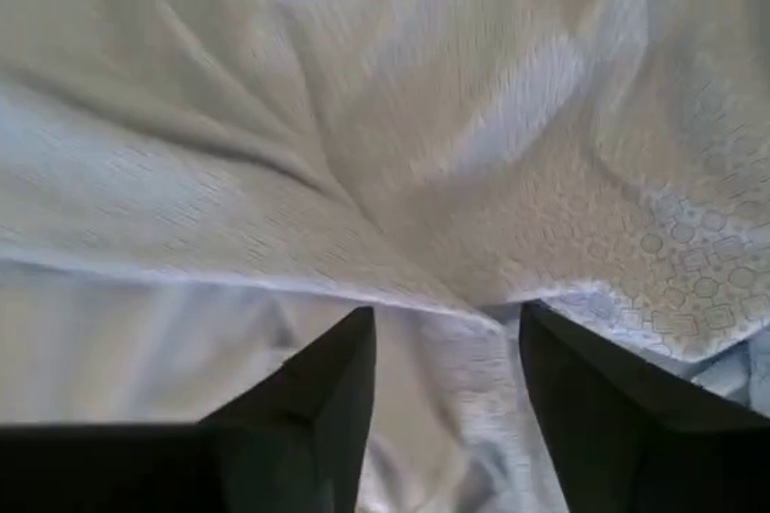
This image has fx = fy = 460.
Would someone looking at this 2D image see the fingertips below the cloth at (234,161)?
yes

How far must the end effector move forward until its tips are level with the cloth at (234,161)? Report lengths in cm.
about 7.2 cm

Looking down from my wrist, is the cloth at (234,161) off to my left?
yes

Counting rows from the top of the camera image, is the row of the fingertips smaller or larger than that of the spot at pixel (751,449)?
smaller

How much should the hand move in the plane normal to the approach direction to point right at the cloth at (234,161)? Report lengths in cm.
left 7.2 cm and up 3.0 cm

